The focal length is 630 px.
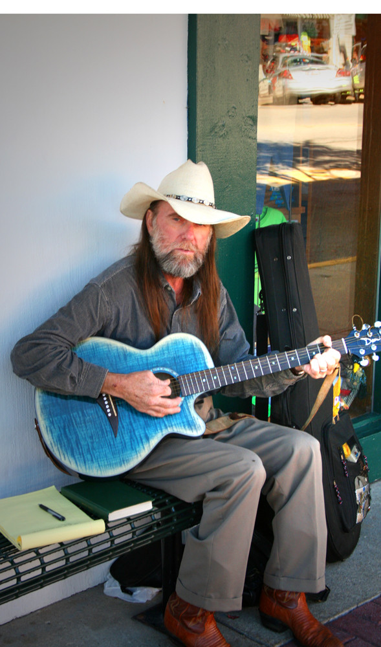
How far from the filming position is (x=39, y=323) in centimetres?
238

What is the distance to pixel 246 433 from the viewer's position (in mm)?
2432

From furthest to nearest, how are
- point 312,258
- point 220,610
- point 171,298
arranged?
1. point 312,258
2. point 171,298
3. point 220,610

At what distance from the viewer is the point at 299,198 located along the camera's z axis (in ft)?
11.8

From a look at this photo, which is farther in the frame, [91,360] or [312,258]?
[312,258]

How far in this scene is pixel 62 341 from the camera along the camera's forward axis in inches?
85.7

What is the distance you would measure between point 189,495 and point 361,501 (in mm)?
990

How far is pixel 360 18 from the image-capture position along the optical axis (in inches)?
145

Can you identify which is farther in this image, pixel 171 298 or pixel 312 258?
pixel 312 258

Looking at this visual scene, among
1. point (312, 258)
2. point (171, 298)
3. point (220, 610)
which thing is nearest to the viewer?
point (220, 610)

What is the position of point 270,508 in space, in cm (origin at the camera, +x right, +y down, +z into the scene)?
(32, 74, 251)

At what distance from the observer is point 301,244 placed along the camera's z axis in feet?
9.29

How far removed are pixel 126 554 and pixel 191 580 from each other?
1.76ft

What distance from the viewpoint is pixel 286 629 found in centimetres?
228

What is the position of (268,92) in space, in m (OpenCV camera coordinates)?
(0.41, -1.21, 3.30)

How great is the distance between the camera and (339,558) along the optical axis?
2709 mm

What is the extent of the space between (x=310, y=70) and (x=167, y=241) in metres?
1.75

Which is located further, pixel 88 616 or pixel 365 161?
pixel 365 161

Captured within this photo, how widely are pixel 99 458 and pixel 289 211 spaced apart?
1933 millimetres

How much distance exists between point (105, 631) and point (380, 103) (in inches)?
127

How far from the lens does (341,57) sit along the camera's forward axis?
145 inches

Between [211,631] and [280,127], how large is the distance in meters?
2.50

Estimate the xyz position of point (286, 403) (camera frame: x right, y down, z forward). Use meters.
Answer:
(0.41, 0.34, 2.71)
